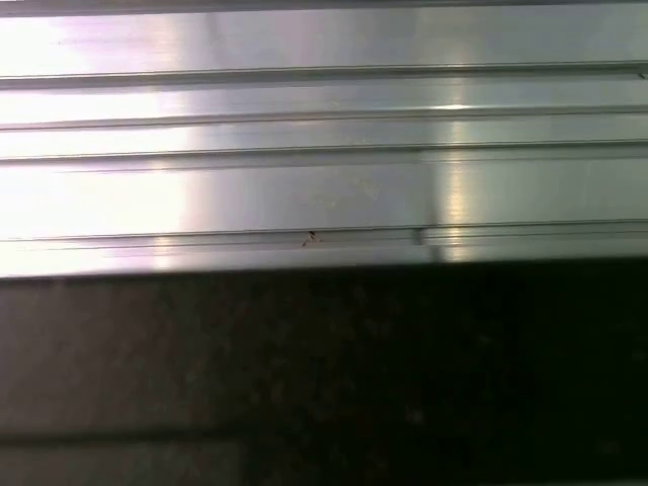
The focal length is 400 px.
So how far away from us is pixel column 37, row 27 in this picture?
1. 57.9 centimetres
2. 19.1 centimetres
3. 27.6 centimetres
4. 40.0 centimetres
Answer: 2
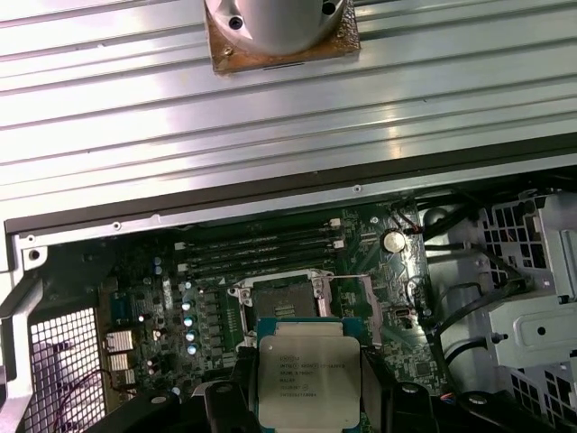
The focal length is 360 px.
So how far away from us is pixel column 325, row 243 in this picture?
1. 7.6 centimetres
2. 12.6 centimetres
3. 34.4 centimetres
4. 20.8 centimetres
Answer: 3
